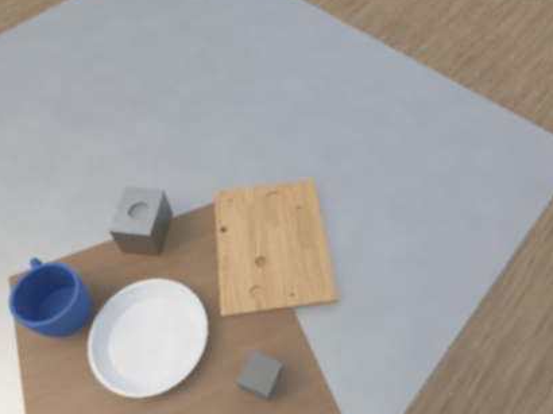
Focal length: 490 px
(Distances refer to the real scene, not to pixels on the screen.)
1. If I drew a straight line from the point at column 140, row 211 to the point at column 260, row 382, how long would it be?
Roughly 29.0 cm.
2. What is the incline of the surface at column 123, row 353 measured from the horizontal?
Roughly 0°.
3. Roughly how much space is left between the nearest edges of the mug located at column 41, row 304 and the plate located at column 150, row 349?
Roughly 1.4 cm.
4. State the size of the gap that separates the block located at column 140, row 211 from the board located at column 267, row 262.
Roughly 6.6 cm.
